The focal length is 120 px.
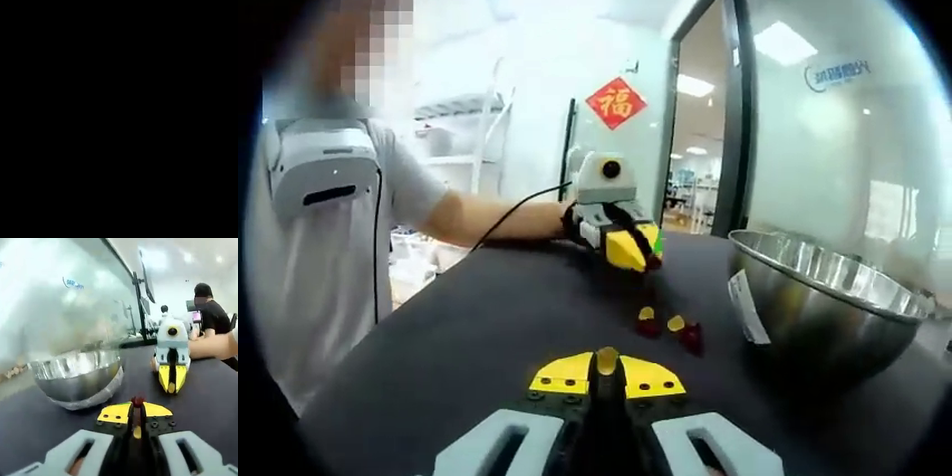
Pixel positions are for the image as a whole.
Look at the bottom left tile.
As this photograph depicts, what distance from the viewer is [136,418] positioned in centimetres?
17.1

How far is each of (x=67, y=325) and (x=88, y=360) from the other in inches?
21.20

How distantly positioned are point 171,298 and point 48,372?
3727 millimetres

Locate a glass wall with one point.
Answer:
(33,307)

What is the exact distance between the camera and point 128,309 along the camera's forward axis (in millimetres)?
2070

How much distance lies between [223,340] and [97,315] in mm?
1052

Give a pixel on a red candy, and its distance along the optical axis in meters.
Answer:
(138, 401), 0.126 meters

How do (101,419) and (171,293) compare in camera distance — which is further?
(171,293)

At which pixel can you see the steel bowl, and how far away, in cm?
(78,383), 15.4 cm

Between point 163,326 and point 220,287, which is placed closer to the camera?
point 163,326

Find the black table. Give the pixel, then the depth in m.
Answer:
(219, 403), 0.139 m

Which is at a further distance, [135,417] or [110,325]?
[110,325]

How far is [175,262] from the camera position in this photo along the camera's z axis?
205.7 centimetres

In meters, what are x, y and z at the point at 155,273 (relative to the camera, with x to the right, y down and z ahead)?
(0.991, -2.421, 2.711)

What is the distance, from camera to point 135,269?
7.303 feet

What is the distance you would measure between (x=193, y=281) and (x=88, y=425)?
409.5cm

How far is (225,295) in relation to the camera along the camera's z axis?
2208 mm

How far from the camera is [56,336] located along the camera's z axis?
0.64 metres

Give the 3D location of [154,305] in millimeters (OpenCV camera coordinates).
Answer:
(1070, -1566, 3269)

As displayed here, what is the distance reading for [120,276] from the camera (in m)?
1.72

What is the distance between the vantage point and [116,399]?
0.801 feet
